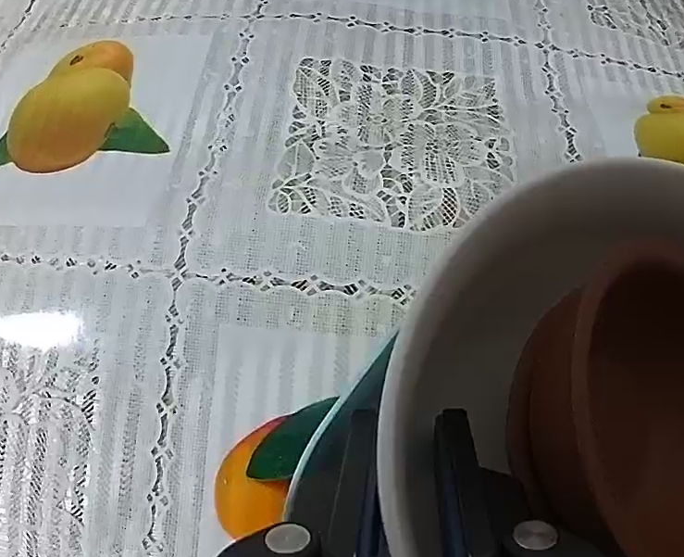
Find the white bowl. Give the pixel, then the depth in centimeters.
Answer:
[600,214], 11.2 centimeters

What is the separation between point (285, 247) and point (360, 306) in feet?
0.10

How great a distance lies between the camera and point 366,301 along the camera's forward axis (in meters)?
0.17

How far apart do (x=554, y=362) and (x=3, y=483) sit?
6.49 inches

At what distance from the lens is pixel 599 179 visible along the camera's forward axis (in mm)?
107

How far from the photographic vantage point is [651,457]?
4.29 inches

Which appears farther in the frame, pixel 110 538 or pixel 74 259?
pixel 74 259

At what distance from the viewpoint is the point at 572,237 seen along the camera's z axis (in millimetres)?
114

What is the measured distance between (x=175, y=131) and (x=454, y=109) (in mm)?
103

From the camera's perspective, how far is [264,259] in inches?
7.00

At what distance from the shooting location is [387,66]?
21.1 cm

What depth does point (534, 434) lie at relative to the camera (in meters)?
0.09

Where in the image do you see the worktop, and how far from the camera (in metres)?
(137, 289), 0.174 metres

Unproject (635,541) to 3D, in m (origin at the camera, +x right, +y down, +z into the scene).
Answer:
(0.049, 0.045, 0.080)

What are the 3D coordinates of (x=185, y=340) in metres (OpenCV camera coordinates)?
(-0.048, 0.019, 0.168)

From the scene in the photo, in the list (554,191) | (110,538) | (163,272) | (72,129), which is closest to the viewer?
(554,191)

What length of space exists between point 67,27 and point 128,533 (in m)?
0.21

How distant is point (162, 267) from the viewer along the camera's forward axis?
0.582ft

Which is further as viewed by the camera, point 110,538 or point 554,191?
point 110,538
